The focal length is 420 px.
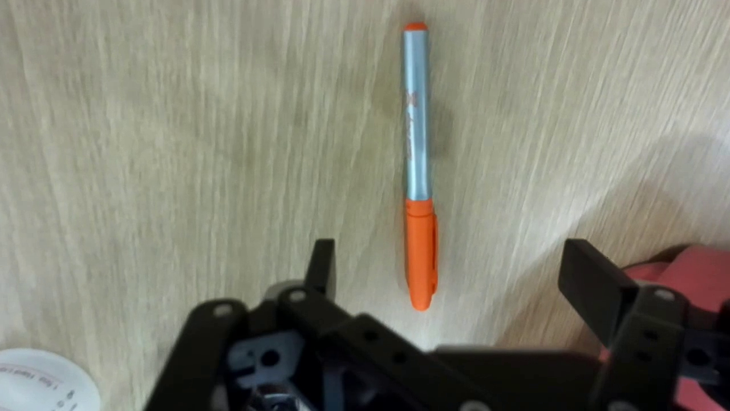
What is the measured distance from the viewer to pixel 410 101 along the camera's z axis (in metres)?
0.170

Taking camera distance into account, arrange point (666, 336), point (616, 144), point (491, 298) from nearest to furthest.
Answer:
1. point (666, 336)
2. point (616, 144)
3. point (491, 298)

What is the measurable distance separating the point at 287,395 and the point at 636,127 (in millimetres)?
222

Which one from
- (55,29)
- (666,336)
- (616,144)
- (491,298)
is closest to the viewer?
(666,336)

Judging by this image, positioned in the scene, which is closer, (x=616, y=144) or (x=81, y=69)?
(x=81, y=69)

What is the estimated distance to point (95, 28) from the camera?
6.41 inches

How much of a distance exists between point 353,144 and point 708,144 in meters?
0.169

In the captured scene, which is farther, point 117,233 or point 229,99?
point 117,233

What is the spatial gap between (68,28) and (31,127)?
0.046m

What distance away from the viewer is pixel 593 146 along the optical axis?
0.644ft

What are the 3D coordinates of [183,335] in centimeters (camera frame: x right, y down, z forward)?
(-4.4, 3.0, 9.9)

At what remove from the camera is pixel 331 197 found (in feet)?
0.640

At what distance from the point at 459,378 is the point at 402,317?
15.1 cm

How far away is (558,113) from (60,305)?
25.8 cm

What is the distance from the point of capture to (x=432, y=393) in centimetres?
7.3

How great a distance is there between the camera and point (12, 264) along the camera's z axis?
20.1 cm

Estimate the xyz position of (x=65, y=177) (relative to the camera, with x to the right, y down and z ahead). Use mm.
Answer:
(-134, -13, 185)

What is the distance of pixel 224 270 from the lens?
0.679ft

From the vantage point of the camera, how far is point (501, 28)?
172 millimetres

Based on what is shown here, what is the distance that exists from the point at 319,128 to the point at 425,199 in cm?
5.6

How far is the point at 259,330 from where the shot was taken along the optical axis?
111mm

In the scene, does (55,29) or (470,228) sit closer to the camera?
(55,29)

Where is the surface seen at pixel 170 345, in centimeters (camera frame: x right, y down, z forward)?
(-10.6, 7.4, 22.4)
